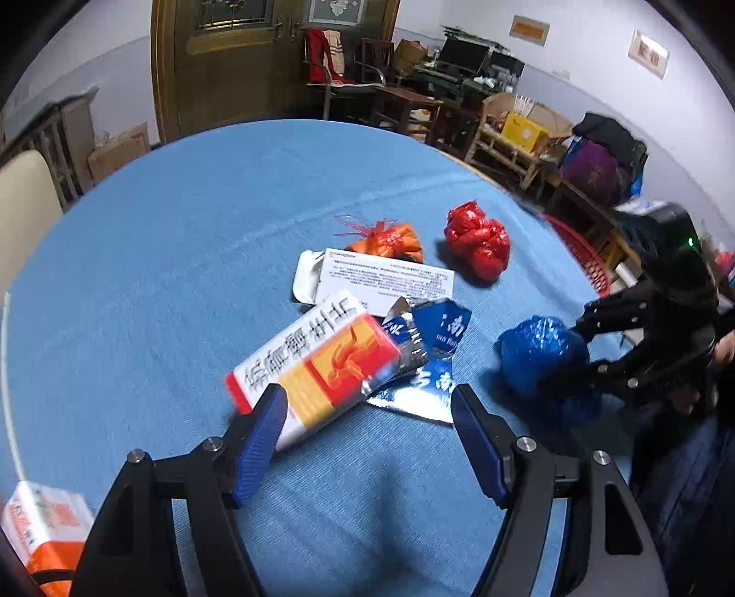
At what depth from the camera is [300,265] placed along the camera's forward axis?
0.22 m

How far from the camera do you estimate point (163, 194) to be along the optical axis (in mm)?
291

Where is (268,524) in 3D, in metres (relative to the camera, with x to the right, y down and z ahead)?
(-0.058, 0.123, 0.124)

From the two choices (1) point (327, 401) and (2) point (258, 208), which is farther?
(2) point (258, 208)

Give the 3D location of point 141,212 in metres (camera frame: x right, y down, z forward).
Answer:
(-0.296, -0.135, 0.265)

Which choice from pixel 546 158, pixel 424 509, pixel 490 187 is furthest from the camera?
pixel 546 158

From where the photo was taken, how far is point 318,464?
0.500 ft

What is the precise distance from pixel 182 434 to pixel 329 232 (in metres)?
0.23

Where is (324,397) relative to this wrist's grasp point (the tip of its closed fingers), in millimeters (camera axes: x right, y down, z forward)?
(-19, 3, -7)

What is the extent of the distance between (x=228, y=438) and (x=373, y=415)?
0.11m

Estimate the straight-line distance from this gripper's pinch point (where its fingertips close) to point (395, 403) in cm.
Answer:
5.4

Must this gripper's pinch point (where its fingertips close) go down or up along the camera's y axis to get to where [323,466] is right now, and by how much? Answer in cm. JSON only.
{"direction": "down", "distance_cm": 5.7}

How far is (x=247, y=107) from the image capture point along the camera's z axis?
1.81 meters

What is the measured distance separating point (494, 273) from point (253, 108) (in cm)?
264.5

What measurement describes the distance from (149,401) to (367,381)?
15.9cm

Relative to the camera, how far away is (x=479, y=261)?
23.7cm

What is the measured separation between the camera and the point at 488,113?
4.708 feet

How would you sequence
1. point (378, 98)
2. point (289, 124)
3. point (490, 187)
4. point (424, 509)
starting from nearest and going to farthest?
point (424, 509)
point (490, 187)
point (289, 124)
point (378, 98)

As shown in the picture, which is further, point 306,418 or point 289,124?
point 289,124

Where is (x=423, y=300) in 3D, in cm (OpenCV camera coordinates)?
(4.1, -1.0, 20.2)

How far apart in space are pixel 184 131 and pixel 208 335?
99.27 inches

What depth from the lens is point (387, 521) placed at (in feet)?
0.45

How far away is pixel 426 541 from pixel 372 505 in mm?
43

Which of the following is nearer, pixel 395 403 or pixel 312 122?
pixel 395 403

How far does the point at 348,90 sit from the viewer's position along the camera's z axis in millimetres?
1606

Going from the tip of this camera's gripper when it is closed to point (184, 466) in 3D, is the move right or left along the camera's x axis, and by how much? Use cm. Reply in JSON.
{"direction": "left", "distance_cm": 5.6}

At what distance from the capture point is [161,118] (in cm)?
134.0
